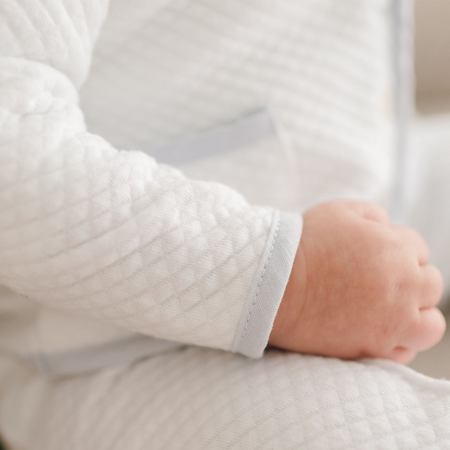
Prompt: In this picture, how far from the camera is the sleeve cuff? [cm]
Response: 22.6

Prompt: how long is the thing, the sleeve cuff
[cm]
Response: 5.3

